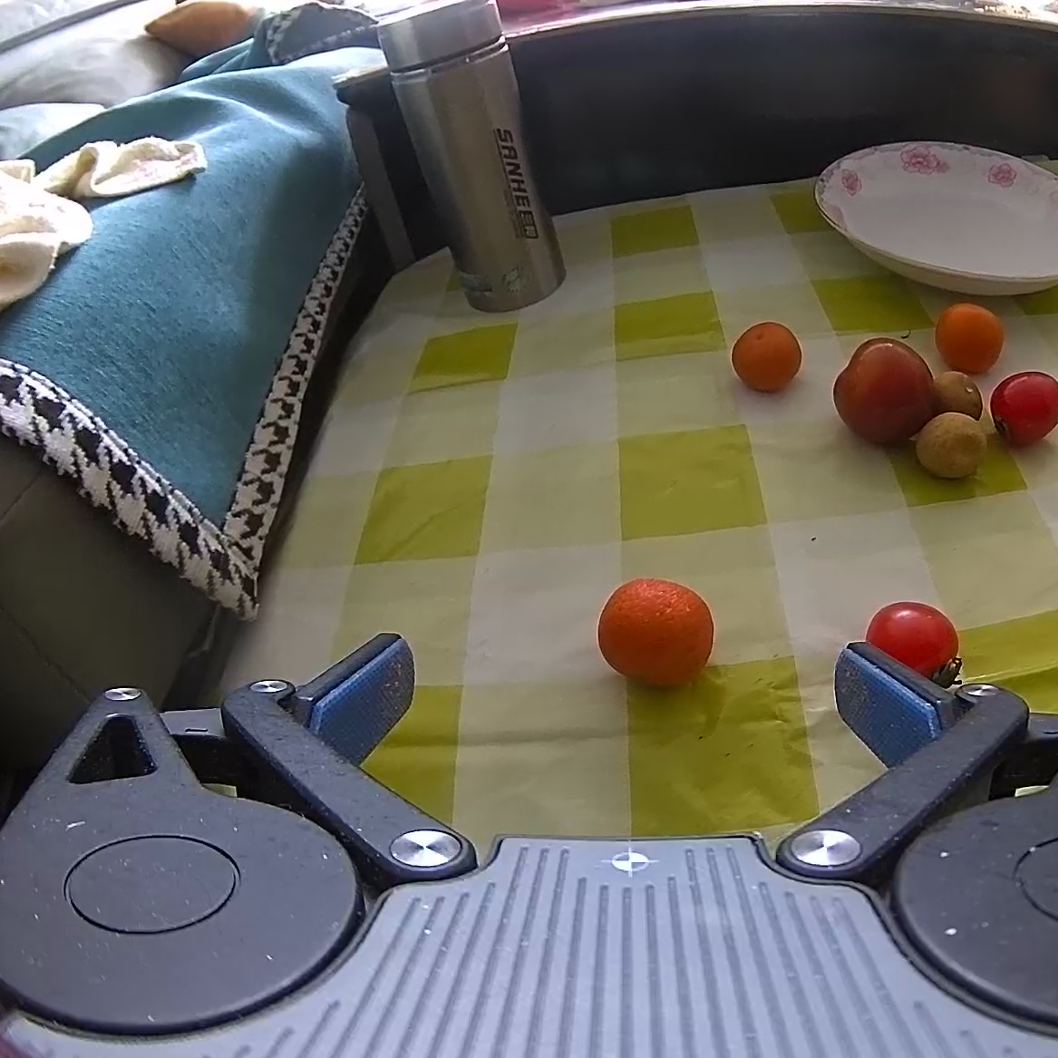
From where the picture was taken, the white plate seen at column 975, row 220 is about 14.5 in away.
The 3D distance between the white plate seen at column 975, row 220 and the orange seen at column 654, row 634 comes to 13.7 in.
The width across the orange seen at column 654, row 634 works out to 1.4 in.
